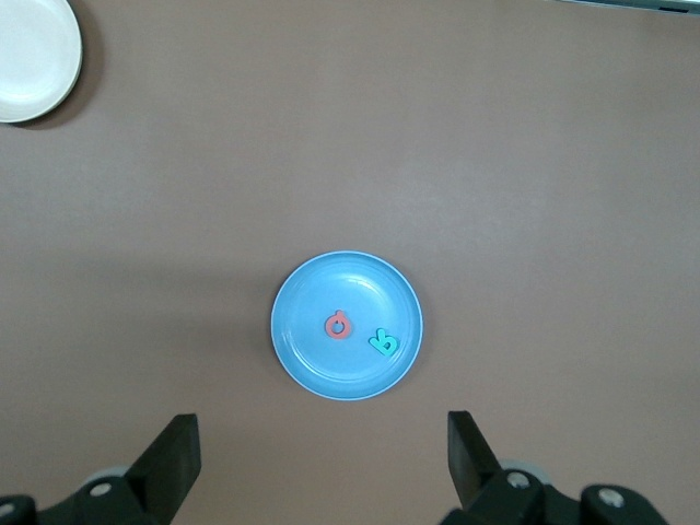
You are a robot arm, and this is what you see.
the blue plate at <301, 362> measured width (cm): 20
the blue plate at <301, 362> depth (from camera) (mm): 566
